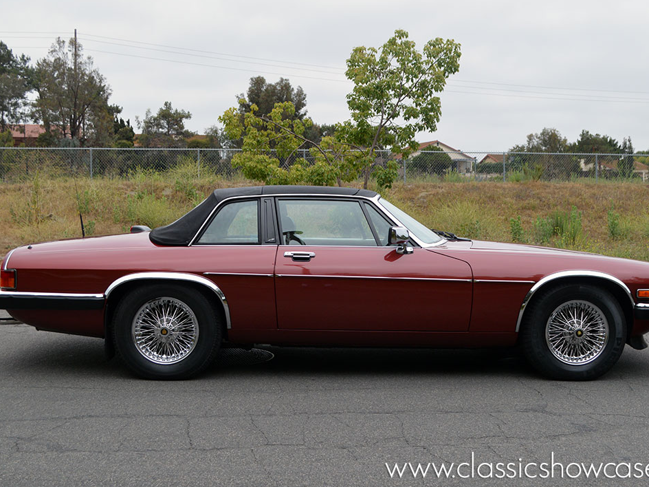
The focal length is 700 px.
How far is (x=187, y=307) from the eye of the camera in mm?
5308

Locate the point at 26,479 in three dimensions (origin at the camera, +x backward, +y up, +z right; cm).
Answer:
(-350, -117, -148)

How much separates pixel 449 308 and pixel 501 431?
128 cm

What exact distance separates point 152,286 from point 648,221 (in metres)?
17.2

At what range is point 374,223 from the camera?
5.54 metres

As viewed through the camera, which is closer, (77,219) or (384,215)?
(384,215)

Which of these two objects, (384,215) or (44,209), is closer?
(384,215)

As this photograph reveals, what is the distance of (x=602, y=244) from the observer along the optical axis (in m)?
17.1

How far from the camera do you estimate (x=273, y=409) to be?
183 inches

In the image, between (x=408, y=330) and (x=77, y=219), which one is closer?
(x=408, y=330)

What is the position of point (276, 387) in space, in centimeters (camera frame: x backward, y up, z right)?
(-521, -107, -36)

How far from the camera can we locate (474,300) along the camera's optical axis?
529 cm

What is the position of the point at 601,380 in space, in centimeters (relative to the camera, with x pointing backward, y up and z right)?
(-542, -107, 217)

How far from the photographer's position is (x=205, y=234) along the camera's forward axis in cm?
555

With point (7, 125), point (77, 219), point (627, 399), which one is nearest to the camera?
point (627, 399)

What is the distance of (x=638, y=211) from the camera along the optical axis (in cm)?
2236

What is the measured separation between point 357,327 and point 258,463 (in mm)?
1809

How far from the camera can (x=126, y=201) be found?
66.4ft

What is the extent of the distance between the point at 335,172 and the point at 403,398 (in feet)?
32.0

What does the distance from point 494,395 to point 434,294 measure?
2.82 feet

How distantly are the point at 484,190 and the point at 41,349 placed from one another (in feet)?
63.6

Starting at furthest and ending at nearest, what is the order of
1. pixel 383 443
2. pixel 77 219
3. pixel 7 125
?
pixel 7 125 → pixel 77 219 → pixel 383 443

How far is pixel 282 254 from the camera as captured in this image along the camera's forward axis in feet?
17.7
